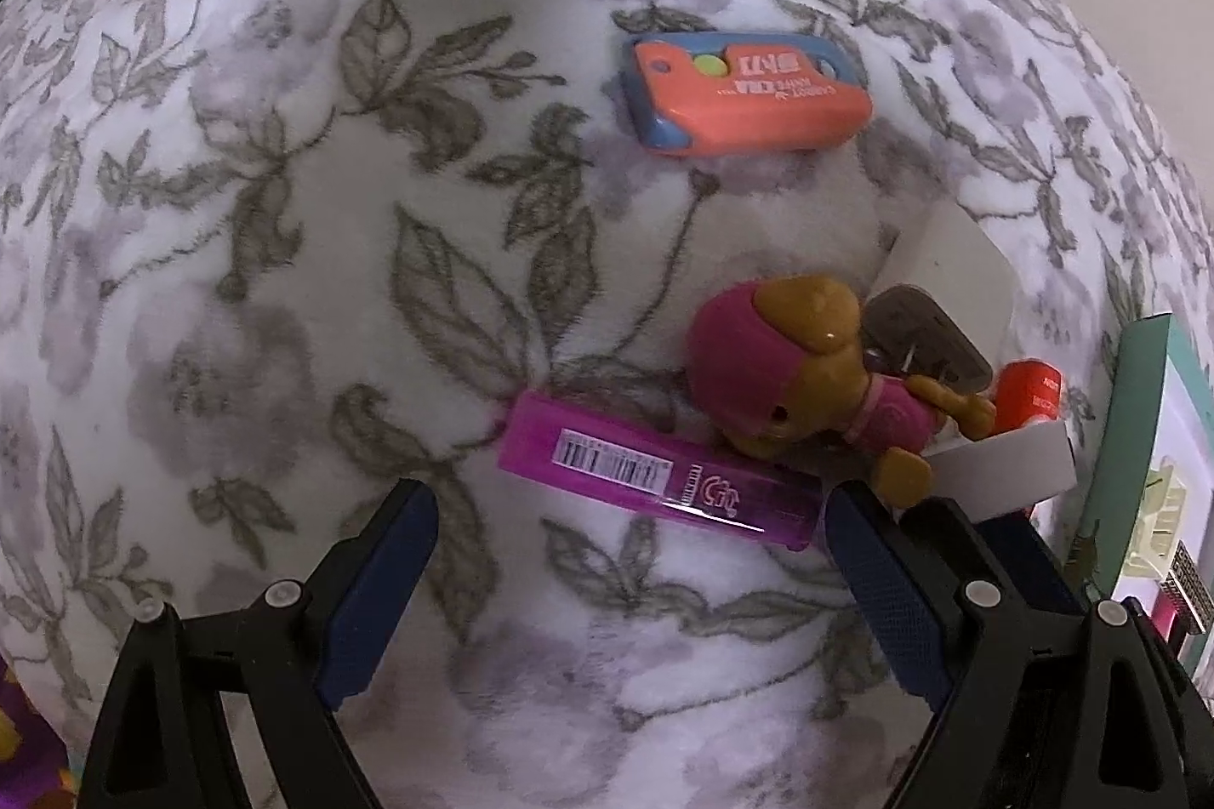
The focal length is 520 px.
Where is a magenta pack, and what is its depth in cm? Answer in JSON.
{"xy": [567, 447], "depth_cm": 11.4}
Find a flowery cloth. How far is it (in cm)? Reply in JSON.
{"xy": [301, 179], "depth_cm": 12.3}
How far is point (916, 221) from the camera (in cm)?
13.5
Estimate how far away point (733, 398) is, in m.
0.11
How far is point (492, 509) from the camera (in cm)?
11.8
